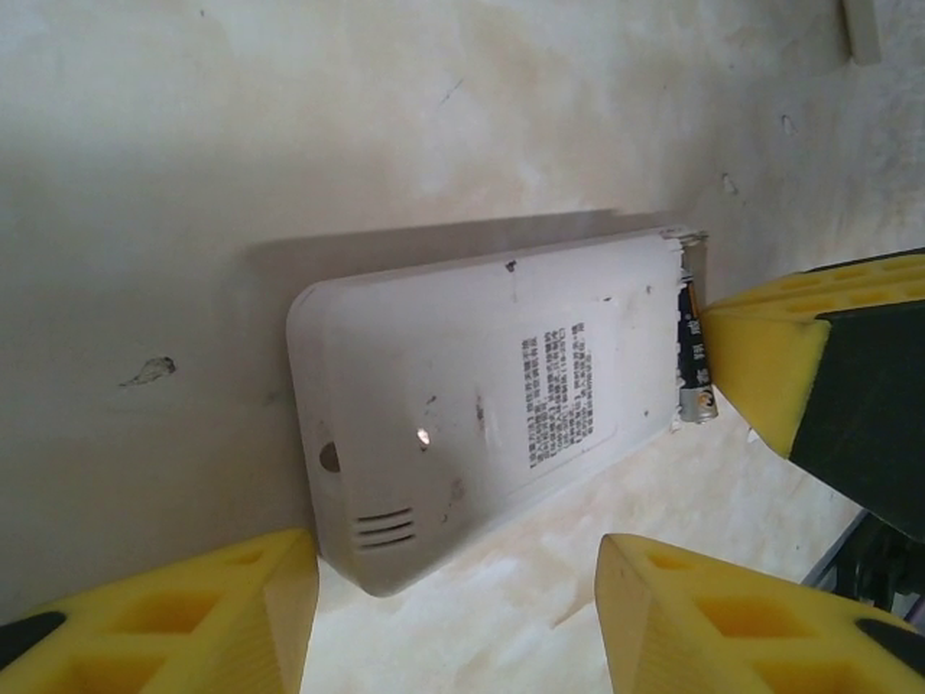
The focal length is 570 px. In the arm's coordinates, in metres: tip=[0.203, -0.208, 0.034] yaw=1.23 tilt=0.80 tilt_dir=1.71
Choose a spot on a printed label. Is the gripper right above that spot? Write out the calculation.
Printed label: pixel (557, 391)
Going straight down, the gripper lands at: (442, 551)
Offset right in the picture ~ 0.028 m
Offset up in the picture ~ 0.025 m
Picture right, in the arm's axes = (cos(yaw), sin(yaw)) = (cos(1.23), sin(1.23)) = (0.334, 0.942)
Picture up, in the arm's axes = (-sin(yaw), cos(yaw)) = (-0.942, 0.334)
Move = offset right * picture right + offset up * picture up = 0.028 * (0.334, 0.942) + 0.025 * (-0.942, 0.334) = (-0.014, 0.035) m
New position = tip + move = (0.203, -0.208) + (-0.014, 0.035) = (0.189, -0.173) m
Length of the move = sqrt((-0.014)**2 + 0.035**2) = 0.038 m
Lined up (within 0.02 m)? 0.038 >= 0.02, so no
